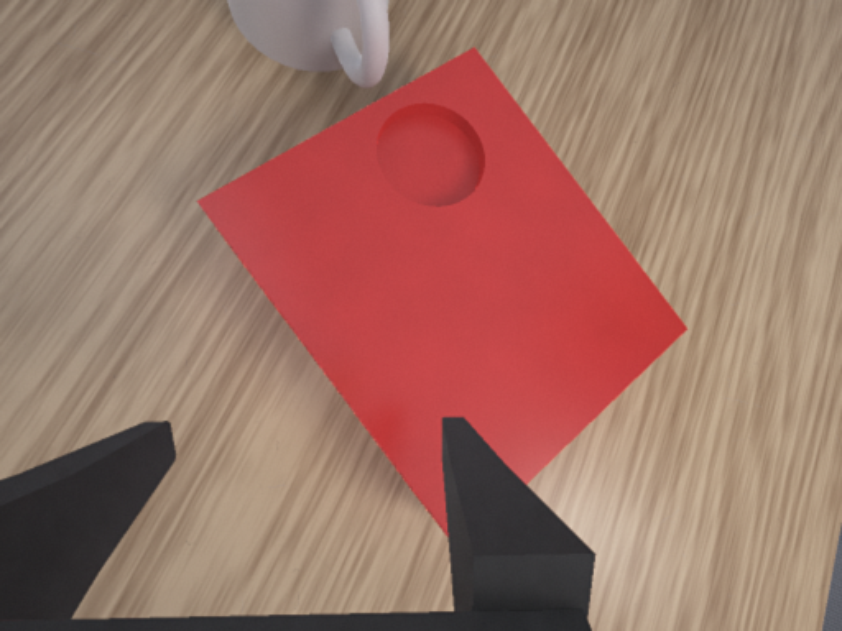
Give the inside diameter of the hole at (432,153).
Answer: 4.4 cm
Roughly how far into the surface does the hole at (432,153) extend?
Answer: 0.7 cm
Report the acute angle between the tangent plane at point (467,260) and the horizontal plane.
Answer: 0°
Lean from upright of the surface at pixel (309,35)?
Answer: 0°
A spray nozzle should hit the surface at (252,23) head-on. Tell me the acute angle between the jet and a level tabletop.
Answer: 1°
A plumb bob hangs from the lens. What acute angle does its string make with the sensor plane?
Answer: 75°
